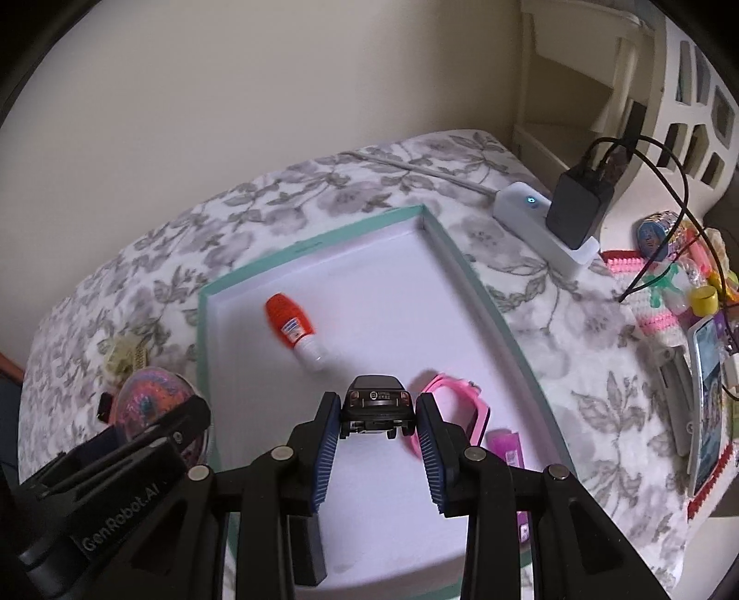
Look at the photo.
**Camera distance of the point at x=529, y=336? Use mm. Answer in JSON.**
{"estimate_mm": 206}

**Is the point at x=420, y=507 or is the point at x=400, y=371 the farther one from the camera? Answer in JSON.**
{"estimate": "point at x=400, y=371"}

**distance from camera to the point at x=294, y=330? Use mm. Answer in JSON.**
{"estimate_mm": 210}

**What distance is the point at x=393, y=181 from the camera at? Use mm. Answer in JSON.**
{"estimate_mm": 313}

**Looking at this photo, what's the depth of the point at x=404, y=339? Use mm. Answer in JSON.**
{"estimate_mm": 218}

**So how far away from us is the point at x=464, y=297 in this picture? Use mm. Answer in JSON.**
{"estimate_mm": 227}

